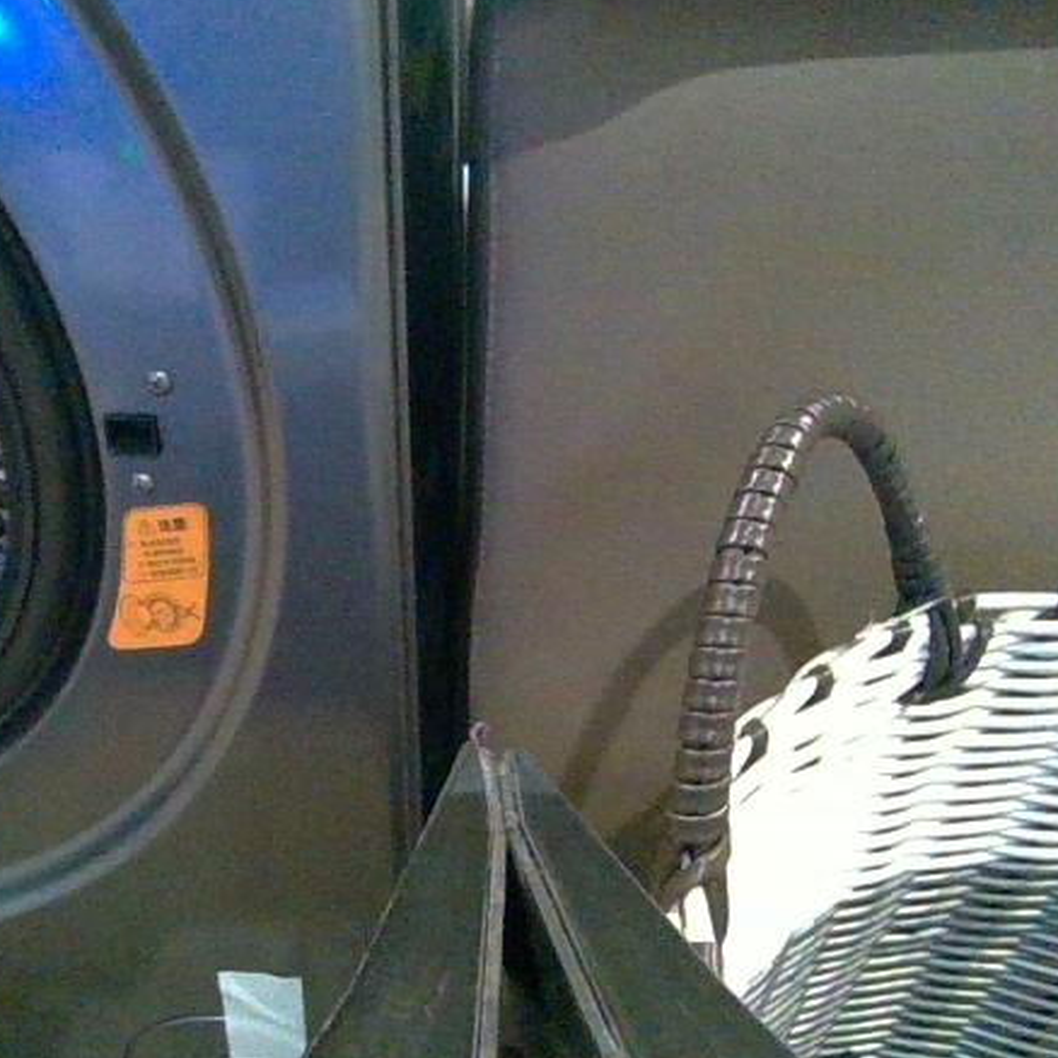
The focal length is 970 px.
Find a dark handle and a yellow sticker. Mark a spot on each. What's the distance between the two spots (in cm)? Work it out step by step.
Dark handle: pixel (836, 419), depth ≈ 22.8 cm
Yellow sticker: pixel (165, 542), depth ≈ 33.8 cm
Gap in the image plane ≈ 18.7 cm
Depth gap = 33.8 - 22.8 = 11.0 cm
Distance = √(gap in the image plane² + depth gap²) = √(18.7² + 11.0²) = 21.7 cm
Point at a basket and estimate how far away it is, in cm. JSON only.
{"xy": [933, 902], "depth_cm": 36.8}
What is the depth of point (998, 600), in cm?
28.9
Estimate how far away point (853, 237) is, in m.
0.284
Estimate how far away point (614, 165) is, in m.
0.282
